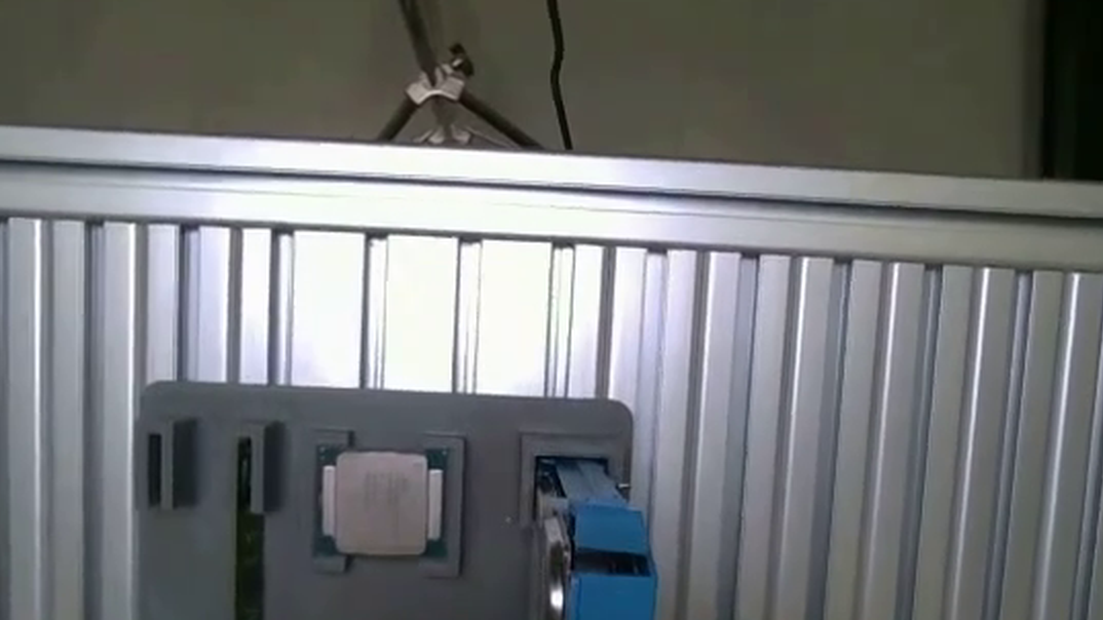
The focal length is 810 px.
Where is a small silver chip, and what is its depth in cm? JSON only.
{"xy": [387, 506], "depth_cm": 32.5}
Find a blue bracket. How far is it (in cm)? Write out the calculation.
Location: (606, 590)
Endpoints: (571, 575), (655, 567)
Size in pixels = sqrt((655 - 571)^2 + (575 - 567)^2) = 84 px
True size: about 2.1 cm
Depth = focal length * true size / size in pixels = 810 * 2.1 / 84 = 20.2 cm
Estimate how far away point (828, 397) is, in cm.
35.0
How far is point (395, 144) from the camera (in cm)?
32.6
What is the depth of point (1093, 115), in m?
1.043
